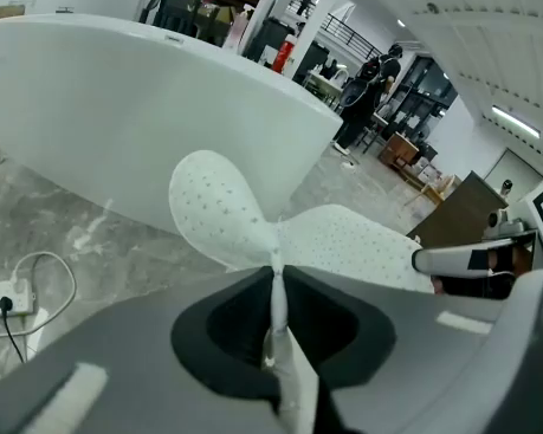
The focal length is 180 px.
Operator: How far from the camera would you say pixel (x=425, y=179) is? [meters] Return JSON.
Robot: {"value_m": 3.985}
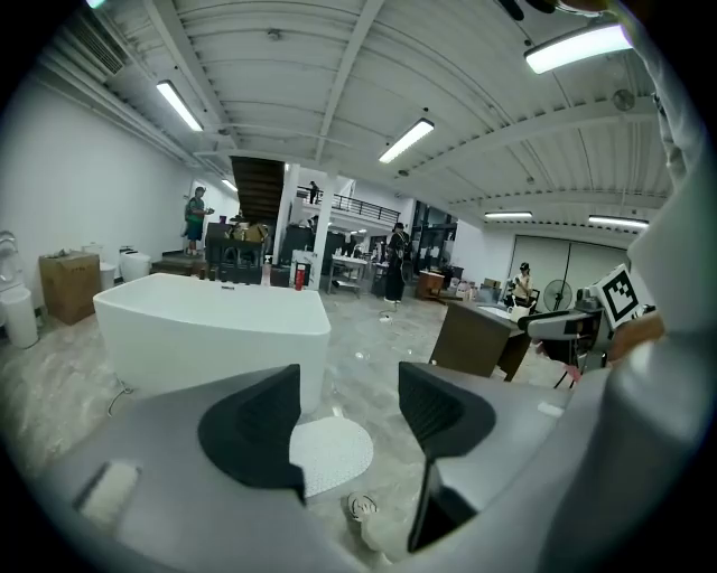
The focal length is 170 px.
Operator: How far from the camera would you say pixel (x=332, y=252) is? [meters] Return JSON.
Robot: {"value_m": 3.776}
